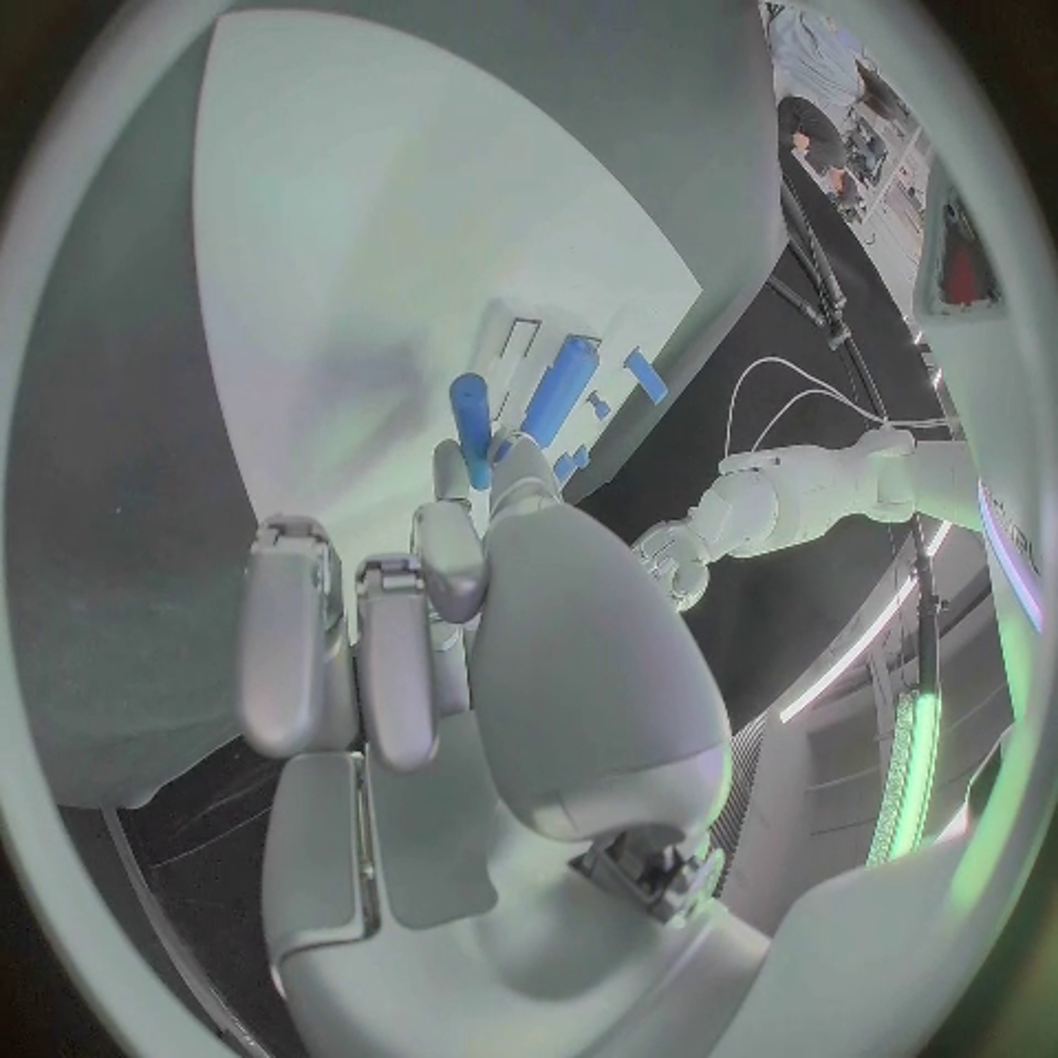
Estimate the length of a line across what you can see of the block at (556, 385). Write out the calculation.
Actual span ≈ 2.2 cm
Endpoints: (543, 378), (577, 398)
Span in pixels = √((577 - 543)² + (398 - 378)²) = 39 px
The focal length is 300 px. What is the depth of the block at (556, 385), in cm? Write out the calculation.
Depth = focal length · actual span / span in pixels = 300 · 2.2 / 39 = 16.9 cm
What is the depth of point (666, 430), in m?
0.66
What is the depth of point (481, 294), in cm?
11.0
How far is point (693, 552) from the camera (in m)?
0.35
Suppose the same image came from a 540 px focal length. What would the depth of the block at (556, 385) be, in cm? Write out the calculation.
Depth = focal length · actual span / span in pixels = 540 · 2.2 / 39 = 30.5 cm
